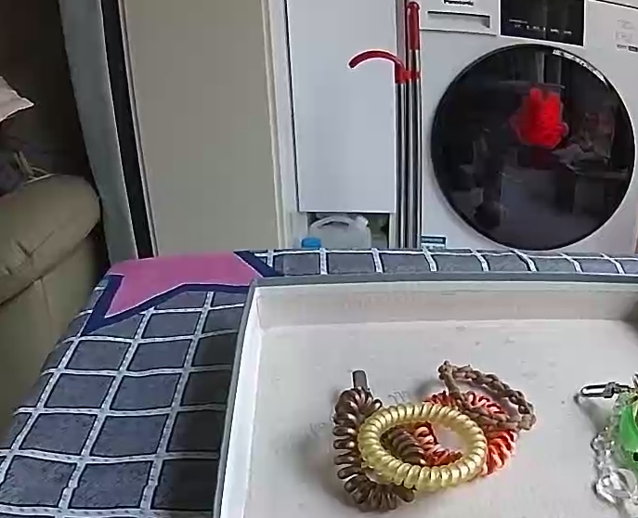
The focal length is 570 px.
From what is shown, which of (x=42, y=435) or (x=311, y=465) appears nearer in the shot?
(x=311, y=465)

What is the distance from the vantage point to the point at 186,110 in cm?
101.5

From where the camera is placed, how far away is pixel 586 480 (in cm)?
23.5

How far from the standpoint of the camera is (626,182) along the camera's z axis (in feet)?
4.14

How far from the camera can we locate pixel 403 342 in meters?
0.35

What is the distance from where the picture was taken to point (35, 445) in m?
0.27

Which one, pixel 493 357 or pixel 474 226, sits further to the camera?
pixel 474 226

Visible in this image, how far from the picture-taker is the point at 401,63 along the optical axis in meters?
1.04

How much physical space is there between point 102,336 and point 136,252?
2.609ft

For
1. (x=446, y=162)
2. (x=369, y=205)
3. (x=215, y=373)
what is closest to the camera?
(x=215, y=373)

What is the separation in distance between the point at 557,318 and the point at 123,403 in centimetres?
29.1

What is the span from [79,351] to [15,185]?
0.79m

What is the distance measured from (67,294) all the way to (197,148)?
355mm

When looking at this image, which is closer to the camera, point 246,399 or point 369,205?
point 246,399

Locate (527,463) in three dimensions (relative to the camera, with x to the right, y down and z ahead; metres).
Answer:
(0.101, 0.093, 0.248)

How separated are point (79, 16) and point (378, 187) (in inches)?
30.60

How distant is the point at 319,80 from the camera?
50.57 inches

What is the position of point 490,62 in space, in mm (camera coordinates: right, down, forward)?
(377, -451, 1193)

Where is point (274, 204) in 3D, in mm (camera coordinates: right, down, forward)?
(-82, -104, 1083)

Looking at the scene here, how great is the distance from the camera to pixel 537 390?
0.30 meters

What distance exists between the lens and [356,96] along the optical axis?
1292 mm

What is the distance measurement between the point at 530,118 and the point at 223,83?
68.2cm

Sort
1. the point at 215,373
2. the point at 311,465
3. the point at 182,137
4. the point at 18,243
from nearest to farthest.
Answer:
the point at 311,465, the point at 215,373, the point at 18,243, the point at 182,137
